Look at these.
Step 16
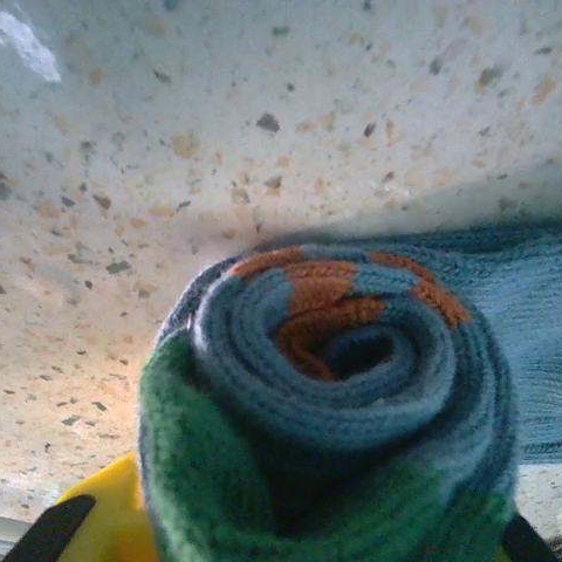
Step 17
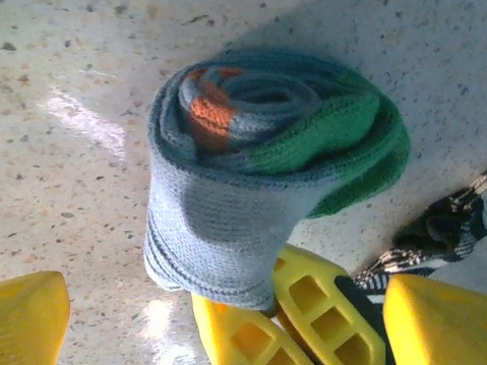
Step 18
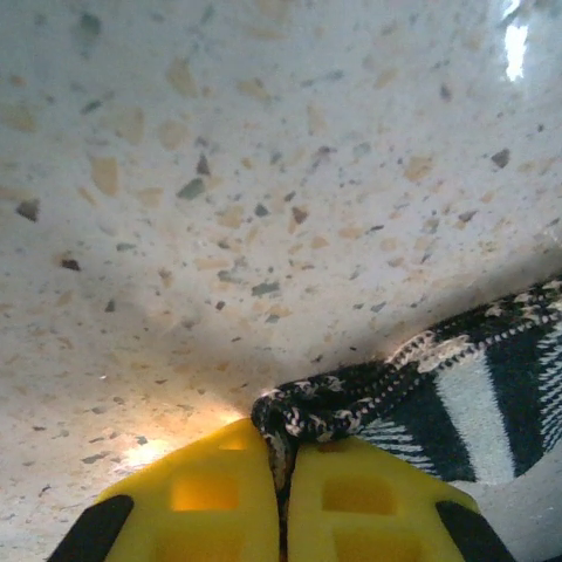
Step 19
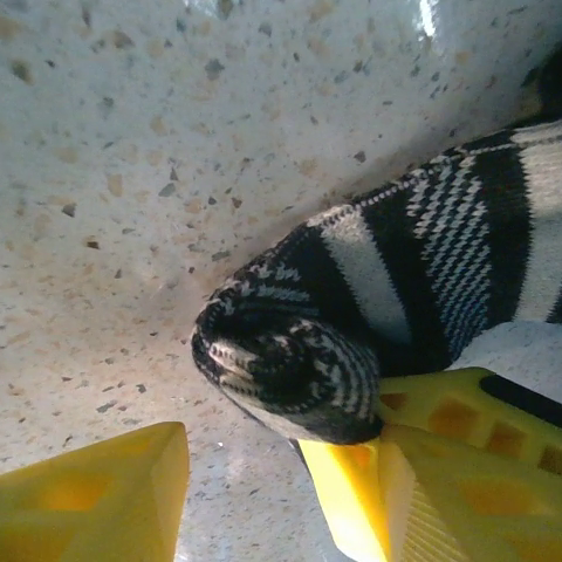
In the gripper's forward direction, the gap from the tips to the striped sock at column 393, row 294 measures 31 millimeters.
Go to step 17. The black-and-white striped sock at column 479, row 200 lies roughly 210 millimeters from the fingertips.
